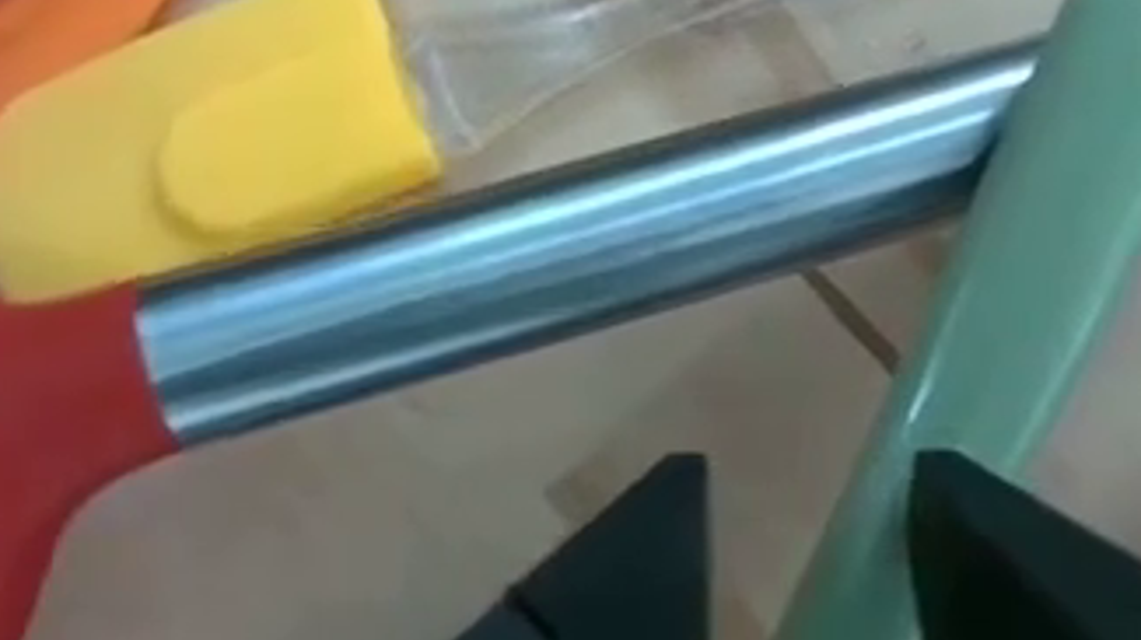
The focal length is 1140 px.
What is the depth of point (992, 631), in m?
0.085
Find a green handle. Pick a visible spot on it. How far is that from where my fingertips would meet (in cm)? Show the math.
Where the fingertips would meet: pixel (842, 521), depth: about 10.9 cm
Green handle: pixel (1118, 110), depth: about 11.3 cm
Ahead = object depth - fingertip depth = 11.3 - 10.9 = 0.4 cm
Right of the fingertips: about 2.8 cm
Down from the fingertips: about -4.0 cm
Distance = sqrt(ahead^2 + right^2 + down^2) = sqrt(0.4^2 + 2.8^2 + (-4.0)^2) = 4.9 cm
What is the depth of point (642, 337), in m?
0.149
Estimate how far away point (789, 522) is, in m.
0.146
